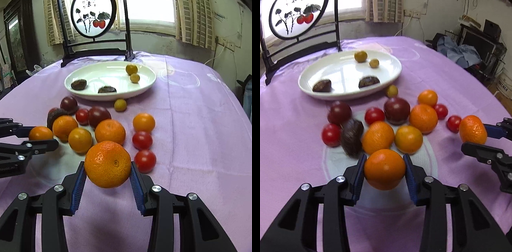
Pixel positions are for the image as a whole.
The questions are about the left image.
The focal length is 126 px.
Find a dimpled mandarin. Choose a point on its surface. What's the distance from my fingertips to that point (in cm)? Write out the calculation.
Where the fingertips would meet: pixel (109, 167), depth ~ 12.9 cm
Dimpled mandarin: pixel (107, 164), depth ~ 10.0 cm
Forward = object depth - fingertip depth = 10.0 - 12.9 = -2.9 cm
Right of the fingertips ~ -0.1 cm
Down from the fingertips ~ -1.1 cm
Straight-line distance = sqrt(forward**2 + right**2 + down**2) = sqrt((-2.9)**2 + (-0.1)**2 + (-1.1)**2) = 3.1 cm
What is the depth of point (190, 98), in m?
0.260
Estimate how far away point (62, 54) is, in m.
1.224
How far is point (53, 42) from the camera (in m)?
0.916
